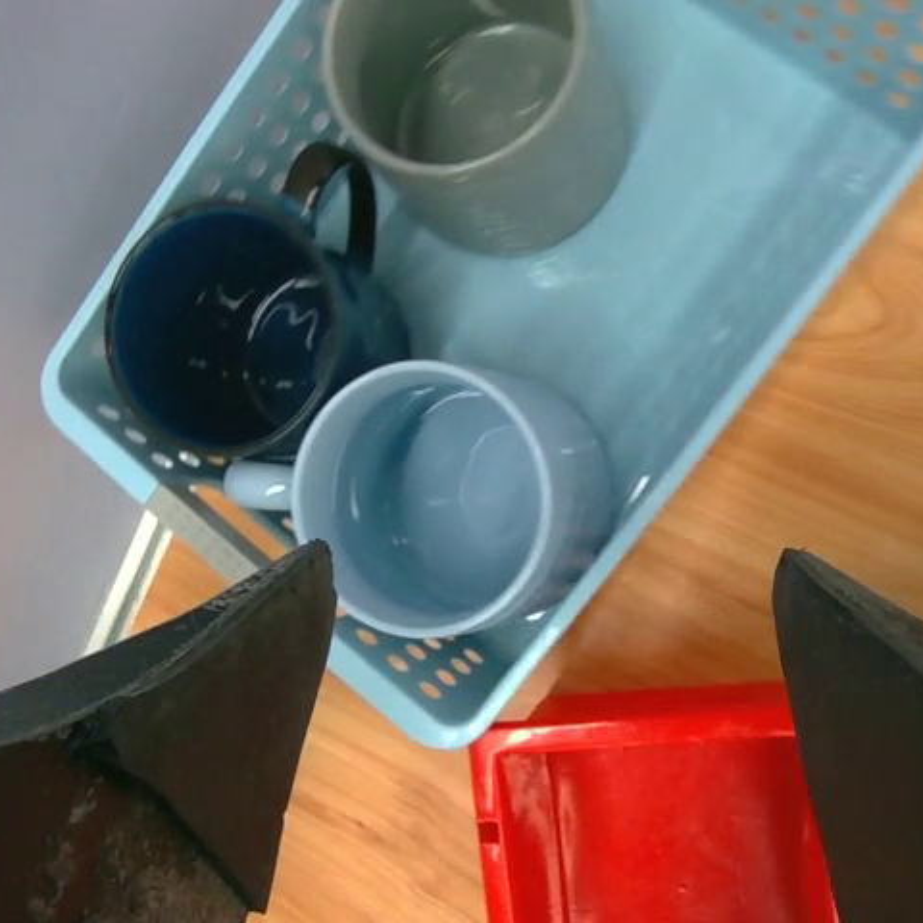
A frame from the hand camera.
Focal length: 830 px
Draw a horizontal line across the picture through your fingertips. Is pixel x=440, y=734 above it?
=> Nope
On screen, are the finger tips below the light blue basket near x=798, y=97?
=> Yep
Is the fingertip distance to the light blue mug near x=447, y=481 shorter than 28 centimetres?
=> Yep
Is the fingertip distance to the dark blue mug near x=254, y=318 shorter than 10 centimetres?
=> Nope
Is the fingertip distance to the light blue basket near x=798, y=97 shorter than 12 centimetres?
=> Nope
